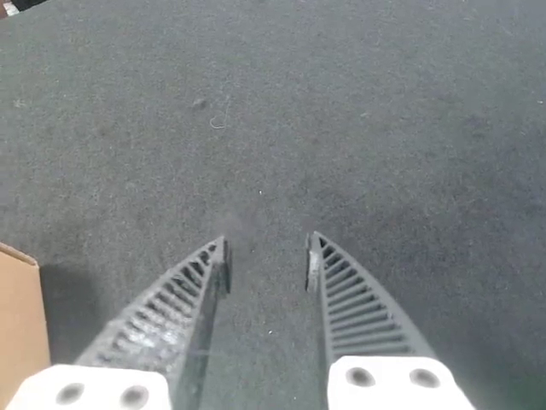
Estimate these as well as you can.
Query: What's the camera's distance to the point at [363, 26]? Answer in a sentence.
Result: It's 27.5 centimetres away.
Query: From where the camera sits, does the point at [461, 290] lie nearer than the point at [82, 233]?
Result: yes
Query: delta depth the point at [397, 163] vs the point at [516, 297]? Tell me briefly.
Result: Approximately 4.1 centimetres.
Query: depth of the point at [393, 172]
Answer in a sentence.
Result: The depth is 21.9 centimetres.
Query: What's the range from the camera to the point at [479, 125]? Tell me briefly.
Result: Maybe 22.3 centimetres.
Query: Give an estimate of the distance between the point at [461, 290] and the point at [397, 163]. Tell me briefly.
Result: Somewhere around 7.6 centimetres.
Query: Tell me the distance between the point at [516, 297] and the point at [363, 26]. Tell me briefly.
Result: Roughly 19.9 centimetres.
